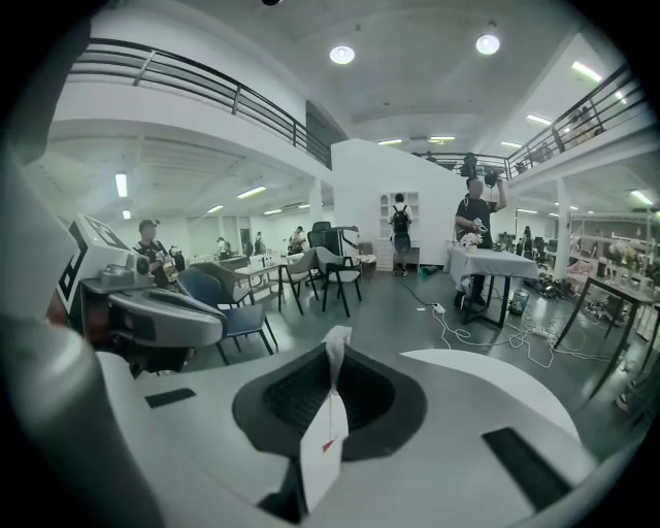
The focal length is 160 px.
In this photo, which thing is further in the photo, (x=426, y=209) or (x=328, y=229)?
(x=426, y=209)

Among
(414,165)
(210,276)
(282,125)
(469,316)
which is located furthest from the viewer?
(414,165)

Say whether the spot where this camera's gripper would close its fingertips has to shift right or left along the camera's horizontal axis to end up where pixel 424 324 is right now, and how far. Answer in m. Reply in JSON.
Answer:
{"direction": "right", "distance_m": 1.007}

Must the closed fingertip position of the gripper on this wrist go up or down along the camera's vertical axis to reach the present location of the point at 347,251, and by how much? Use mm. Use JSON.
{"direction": "up", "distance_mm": 327}

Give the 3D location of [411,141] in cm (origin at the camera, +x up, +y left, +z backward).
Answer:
(650.5, -421.5, -651.6)

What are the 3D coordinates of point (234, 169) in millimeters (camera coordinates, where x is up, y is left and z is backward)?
(2083, 2169, -2802)

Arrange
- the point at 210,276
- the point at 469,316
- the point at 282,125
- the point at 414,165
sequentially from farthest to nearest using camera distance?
1. the point at 414,165
2. the point at 282,125
3. the point at 469,316
4. the point at 210,276

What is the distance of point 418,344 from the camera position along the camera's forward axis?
1.206 meters

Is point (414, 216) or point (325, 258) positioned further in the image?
point (414, 216)

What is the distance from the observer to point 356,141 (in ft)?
12.548

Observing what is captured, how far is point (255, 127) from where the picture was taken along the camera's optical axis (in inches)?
72.90

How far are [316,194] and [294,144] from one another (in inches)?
51.75

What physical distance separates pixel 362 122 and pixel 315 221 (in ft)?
19.476

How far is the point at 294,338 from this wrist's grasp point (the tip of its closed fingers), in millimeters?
1515

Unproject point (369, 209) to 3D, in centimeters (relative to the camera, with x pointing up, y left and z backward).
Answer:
(145.2, -99.2, -400.7)

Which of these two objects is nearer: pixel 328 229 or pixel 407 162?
pixel 328 229

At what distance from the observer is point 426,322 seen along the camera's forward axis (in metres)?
1.527

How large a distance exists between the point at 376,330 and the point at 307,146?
15.229 ft

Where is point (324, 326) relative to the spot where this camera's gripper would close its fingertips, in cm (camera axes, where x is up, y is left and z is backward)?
(-62.3, 8.4, -150.5)

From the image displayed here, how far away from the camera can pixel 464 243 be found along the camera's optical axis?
4.295 feet

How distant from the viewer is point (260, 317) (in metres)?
1.010

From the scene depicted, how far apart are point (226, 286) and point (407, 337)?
171.1 centimetres

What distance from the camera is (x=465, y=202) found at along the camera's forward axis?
1601mm

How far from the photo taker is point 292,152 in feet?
8.967

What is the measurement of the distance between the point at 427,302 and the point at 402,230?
5.030 ft

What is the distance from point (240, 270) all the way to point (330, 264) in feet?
5.236

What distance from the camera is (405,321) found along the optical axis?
63.15 inches
